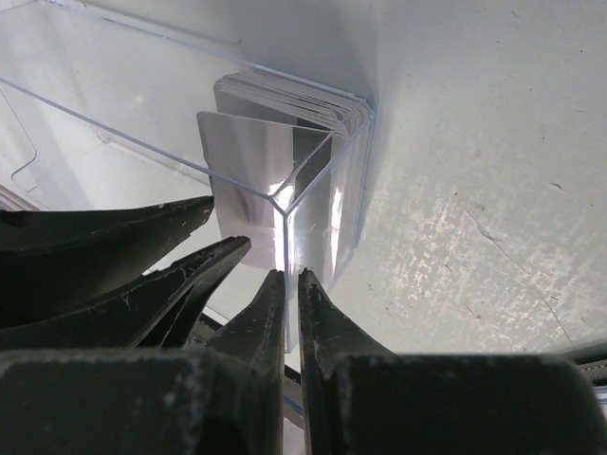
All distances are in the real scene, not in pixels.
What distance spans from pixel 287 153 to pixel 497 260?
0.309ft

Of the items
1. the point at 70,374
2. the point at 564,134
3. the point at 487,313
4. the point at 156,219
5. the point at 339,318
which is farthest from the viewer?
the point at 487,313

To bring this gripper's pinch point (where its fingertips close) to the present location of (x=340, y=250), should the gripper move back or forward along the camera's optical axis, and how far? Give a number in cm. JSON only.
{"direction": "forward", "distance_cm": 4.4}

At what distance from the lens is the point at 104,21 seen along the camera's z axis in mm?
197

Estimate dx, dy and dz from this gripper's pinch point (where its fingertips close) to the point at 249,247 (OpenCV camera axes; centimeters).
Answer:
(-1.9, -0.9, 2.0)

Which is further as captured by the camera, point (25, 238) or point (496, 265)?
point (496, 265)

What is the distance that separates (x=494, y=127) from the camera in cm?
12.9

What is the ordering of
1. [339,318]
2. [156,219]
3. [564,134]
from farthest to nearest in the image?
[156,219]
[564,134]
[339,318]

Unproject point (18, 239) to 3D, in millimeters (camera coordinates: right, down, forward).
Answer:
(-78, 3, 109)

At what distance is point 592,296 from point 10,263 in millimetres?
189

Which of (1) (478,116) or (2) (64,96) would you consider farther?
(2) (64,96)

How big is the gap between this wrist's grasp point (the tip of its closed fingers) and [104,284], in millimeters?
71

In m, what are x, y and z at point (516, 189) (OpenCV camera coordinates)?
(0.072, -0.013, 0.139)

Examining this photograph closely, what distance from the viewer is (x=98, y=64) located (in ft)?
0.73

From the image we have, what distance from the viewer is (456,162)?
14.5 centimetres

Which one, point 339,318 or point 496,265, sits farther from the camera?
point 496,265

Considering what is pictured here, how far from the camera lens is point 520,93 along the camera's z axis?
0.12 m

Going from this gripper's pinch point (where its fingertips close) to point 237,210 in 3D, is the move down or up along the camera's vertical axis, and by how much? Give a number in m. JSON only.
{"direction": "up", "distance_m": 0.024}

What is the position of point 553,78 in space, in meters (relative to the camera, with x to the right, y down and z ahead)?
(0.068, -0.041, 0.112)

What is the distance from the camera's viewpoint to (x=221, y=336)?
85 millimetres

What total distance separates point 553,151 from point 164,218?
13.2cm

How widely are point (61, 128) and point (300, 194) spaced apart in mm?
262

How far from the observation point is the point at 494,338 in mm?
194

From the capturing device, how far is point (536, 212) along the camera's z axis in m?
0.14

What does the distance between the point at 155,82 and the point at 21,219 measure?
117 millimetres

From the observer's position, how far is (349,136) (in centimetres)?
13.8

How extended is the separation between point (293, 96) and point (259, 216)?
4.7cm
